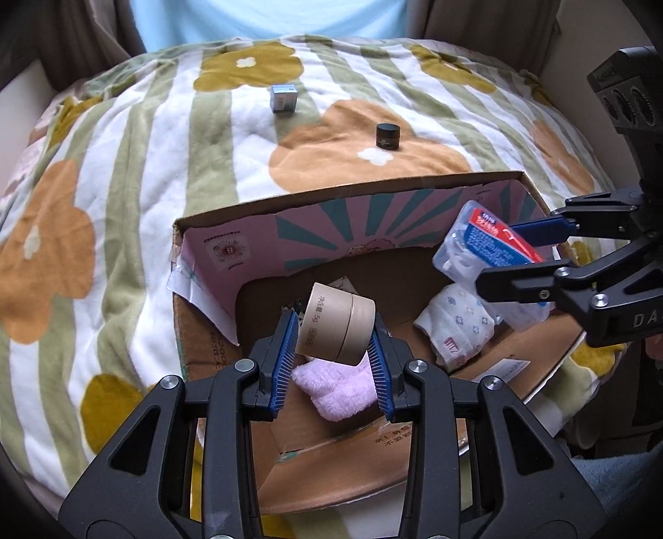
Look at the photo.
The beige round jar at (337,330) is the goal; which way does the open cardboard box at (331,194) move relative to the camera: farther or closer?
closer
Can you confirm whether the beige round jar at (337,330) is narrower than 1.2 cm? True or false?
False.
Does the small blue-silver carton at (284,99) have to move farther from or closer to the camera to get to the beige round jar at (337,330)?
closer
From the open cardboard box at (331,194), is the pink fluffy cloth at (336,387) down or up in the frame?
down
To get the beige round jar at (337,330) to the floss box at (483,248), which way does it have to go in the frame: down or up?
up
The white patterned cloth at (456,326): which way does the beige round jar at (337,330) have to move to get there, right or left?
right
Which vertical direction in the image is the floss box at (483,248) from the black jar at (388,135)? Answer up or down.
down
